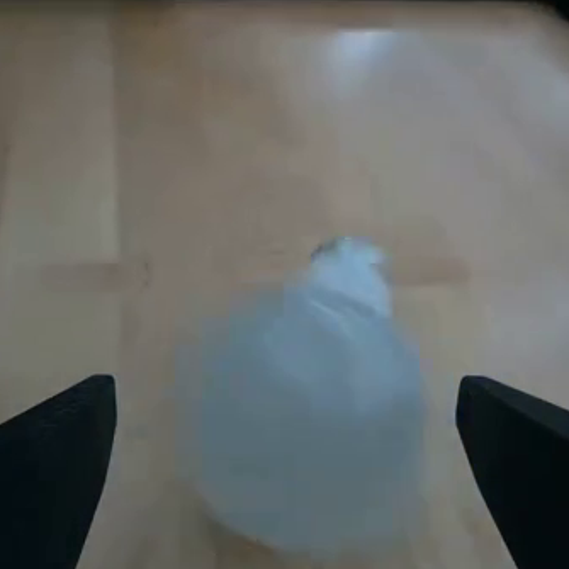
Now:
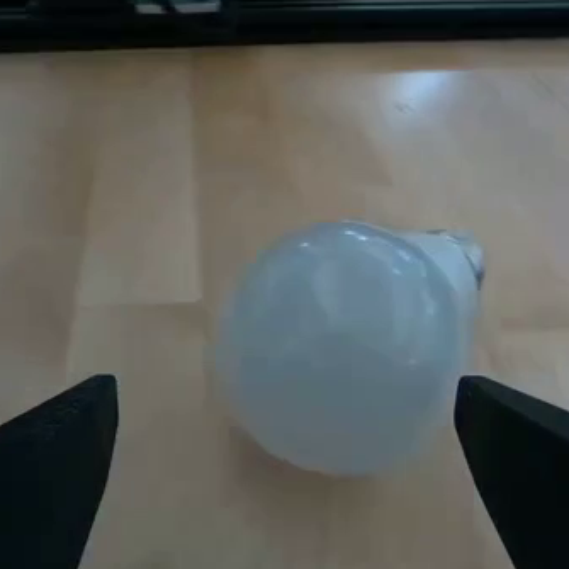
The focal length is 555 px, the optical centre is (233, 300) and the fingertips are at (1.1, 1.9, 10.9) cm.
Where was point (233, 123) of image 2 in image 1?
[155, 80]
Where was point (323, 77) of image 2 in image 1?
[246, 34]
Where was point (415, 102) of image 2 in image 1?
[334, 64]
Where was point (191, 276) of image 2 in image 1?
[109, 235]
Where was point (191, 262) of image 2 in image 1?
[110, 223]
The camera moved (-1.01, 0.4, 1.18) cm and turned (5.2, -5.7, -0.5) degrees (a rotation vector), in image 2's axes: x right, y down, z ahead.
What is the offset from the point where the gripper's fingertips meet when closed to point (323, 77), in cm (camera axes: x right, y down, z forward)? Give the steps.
Same point in image 1: (246, 34)
Lens distortion: small
Without the rotation = (246, 34) rotated by (-5.2, 5.7, 0.5) degrees = (302, 92)
Parallax in x = 302 - 323 = -21 px
Pixels from centre = 302 - 233 = 69 px
Depth = (focal length * move right - pixels from centre * move ahead) / parallax = (555 * (-1.01) - 69 * 1.18) / (-21) = (-560.55 - 81.42) / (-21) = -641.97 / (-21) = 30.6 cm
Right of the camera = (x - centre x) * depth / focal length = (323 - 233) * 30.6 / 555 = 5.0 cm
Down from the camera = (y - centre y) * depth / focal length = (77 - 300) * 30.6 / 555 = -12.3 cm
From the fingertips = (right, down, depth) - fingertips = (5.0, -12.3, 30.6) - (1.1, 1.9, 10.9) = (3.9, -14.2, 19.7) cm
Between the fingers? no
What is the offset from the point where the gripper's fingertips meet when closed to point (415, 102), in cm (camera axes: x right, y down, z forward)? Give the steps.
Same point in image 1: (334, 64)
Lens distortion: small
Without the rotation = (334, 64) rotated by (-5.2, 5.7, 0.5) degrees = (390, 118)
Parallax in x = 390 - 415 = -25 px
Pixels from centre = 390 - 233 = 157 px
Depth = (focal length * move right - pixels from centre * move ahead) / parallax = (555 * (-1.01) - 157 * 1.18) / (-25) = (-560.55 - 185.26) / (-25) = -745.81 / (-25) = 29.8 cm
Right of the camera = (x - centre x) * depth / focal length = (415 - 233) * 29.8 / 555 = 9.8 cm
Down from the camera = (y - centre y) * depth / focal length = (102 - 300) * 29.8 / 555 = -10.6 cm
From the fingertips = (right, down, depth) - fingertips = (9.8, -10.6, 29.8) - (1.1, 1.9, 10.9) = (8.7, -12.5, 18.9) cm
Between the fingers? no
